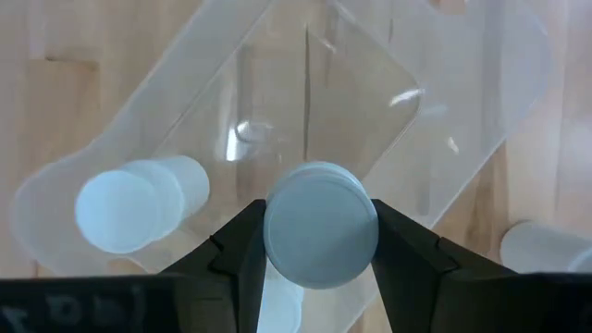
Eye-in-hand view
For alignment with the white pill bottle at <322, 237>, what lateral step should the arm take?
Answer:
0.002m to the left
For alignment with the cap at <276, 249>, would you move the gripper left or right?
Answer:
Left
